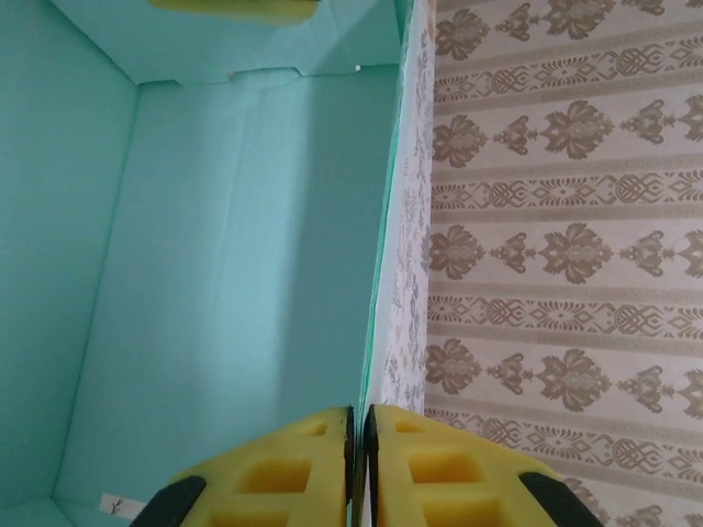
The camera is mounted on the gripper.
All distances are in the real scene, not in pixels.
How far is the point at column 315, row 145 to the point at column 158, row 216?
Approximately 7.2cm
Which has more distance from the camera: the point at column 615, row 264 or the point at column 315, row 145?
The point at column 615, row 264
please estimate depth for the point at column 597, row 441
Approximately 46.0cm
What's the distance from my viewpoint to the point at column 679, row 69?
Approximately 45.0cm
What's the range from the camera to the point at column 234, row 264?
Approximately 17.0cm
